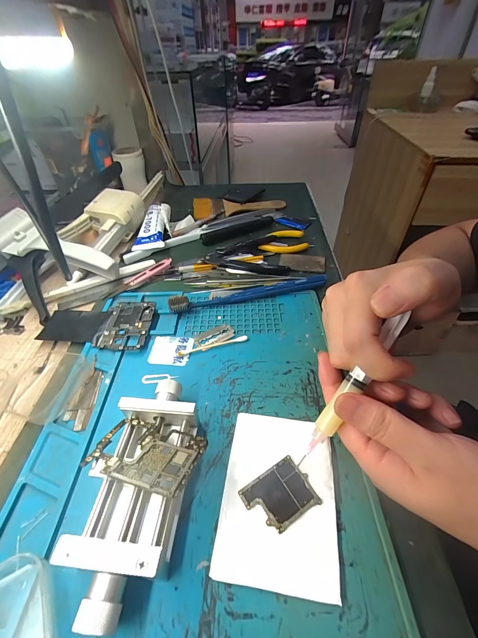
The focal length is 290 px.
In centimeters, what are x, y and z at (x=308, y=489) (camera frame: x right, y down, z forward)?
(4.6, 11.3, 19.1)

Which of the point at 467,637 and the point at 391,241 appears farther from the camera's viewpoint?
the point at 391,241

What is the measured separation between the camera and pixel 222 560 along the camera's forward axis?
16.7cm

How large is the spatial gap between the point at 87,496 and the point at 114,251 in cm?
34.3

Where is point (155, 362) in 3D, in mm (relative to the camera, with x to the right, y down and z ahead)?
(-80, 42, 276)

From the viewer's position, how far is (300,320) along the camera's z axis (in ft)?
1.017

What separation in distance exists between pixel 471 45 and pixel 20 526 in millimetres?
2925

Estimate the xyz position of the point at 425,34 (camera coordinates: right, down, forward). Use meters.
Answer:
(1.249, -1.906, 1.925)

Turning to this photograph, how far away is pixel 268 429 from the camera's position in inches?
8.77

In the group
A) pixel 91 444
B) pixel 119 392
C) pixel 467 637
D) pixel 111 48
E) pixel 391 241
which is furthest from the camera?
pixel 391 241

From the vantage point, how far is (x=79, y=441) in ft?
0.726

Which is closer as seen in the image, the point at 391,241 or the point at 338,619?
the point at 338,619

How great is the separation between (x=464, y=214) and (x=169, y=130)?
102.7cm

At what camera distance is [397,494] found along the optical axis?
0.539 ft

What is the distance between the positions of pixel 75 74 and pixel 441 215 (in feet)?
2.646

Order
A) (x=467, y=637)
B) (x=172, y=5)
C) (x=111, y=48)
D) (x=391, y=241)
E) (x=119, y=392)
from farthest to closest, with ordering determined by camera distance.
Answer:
(x=172, y=5)
(x=391, y=241)
(x=111, y=48)
(x=119, y=392)
(x=467, y=637)

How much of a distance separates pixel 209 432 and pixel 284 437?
0.059 m

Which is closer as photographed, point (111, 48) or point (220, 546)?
point (220, 546)

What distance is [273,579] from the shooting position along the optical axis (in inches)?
6.35

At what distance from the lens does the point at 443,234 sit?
0.353m

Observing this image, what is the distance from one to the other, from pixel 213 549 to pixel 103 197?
449 mm

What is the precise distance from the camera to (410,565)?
16.7cm

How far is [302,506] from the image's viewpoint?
0.185 metres
